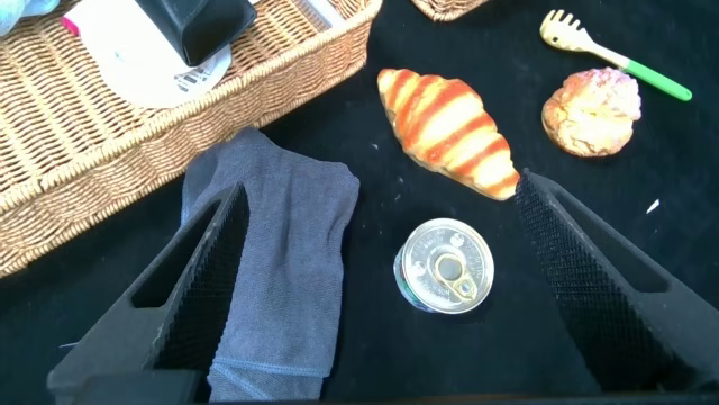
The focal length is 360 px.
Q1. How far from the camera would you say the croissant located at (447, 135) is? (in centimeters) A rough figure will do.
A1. 29

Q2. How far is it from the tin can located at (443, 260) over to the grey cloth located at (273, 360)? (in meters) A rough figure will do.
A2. 0.13

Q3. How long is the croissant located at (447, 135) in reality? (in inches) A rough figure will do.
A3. 5

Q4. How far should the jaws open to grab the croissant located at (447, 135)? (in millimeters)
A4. 72

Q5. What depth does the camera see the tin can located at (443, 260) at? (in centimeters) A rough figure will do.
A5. 25

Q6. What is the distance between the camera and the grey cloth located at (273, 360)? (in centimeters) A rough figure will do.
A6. 24

